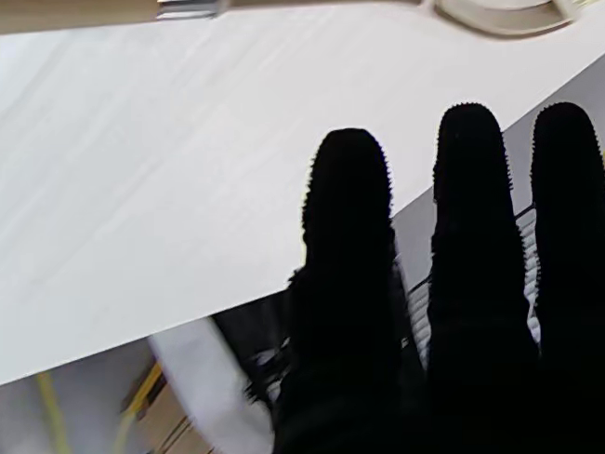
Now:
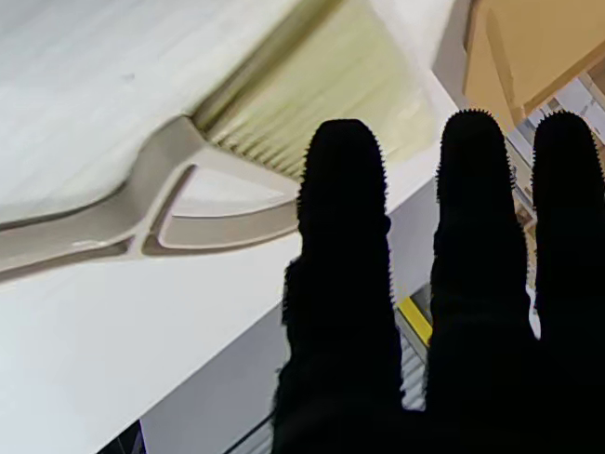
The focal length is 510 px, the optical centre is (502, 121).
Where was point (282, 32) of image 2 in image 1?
out of view
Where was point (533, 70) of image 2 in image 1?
out of view
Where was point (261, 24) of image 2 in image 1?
out of view
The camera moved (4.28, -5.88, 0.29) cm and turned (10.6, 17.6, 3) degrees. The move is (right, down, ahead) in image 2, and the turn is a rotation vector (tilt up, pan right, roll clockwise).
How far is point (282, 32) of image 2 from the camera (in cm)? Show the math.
In image 1: out of view, so can't triangulate
Depth by eye: about 17.7 cm
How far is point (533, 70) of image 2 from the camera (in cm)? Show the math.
In image 1: out of view, so can't triangulate
Depth by eye: about 37.6 cm
